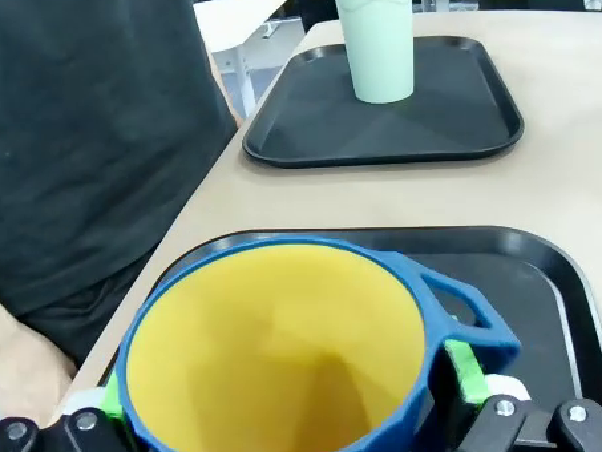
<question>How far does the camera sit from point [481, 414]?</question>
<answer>approximately 0.092 metres</answer>
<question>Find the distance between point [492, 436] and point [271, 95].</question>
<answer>approximately 0.497 metres</answer>
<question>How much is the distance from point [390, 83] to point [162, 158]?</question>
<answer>approximately 0.252 metres</answer>
